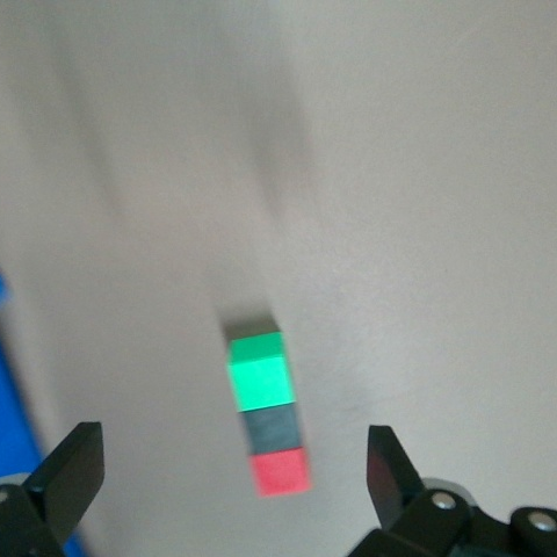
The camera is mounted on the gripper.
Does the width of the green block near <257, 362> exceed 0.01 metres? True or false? true
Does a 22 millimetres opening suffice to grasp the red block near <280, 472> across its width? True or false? false
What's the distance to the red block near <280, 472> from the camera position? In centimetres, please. approx. 29.7 centimetres
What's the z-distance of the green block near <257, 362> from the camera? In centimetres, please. approx. 26.9 centimetres
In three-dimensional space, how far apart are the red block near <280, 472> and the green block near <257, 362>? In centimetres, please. approx. 8.5 centimetres
